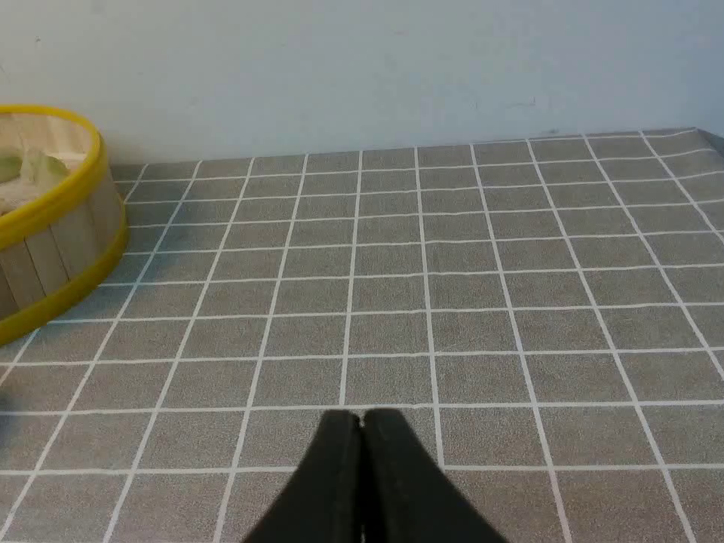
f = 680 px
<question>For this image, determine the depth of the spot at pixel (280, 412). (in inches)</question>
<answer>13.7 inches</answer>
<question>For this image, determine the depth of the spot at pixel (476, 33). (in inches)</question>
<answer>22.3 inches</answer>
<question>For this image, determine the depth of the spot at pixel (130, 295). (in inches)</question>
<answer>17.6 inches</answer>
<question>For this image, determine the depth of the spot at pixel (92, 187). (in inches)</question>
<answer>17.5 inches</answer>
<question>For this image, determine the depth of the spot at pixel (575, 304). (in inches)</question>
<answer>16.1 inches</answer>
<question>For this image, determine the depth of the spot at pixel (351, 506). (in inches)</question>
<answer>3.3 inches</answer>
